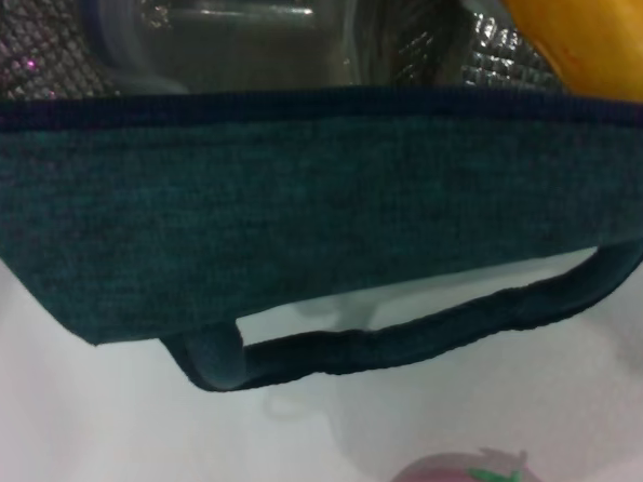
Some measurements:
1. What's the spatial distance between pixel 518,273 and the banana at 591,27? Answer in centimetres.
10.9 cm or so.
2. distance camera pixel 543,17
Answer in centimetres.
I'd estimate 14.8 cm.
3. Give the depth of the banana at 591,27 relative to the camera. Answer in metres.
It's roughly 0.141 m from the lens.
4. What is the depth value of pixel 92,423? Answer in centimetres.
That's 24.0 cm.
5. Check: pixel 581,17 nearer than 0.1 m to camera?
no
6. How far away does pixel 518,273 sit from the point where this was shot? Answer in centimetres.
The depth is 23.3 cm.
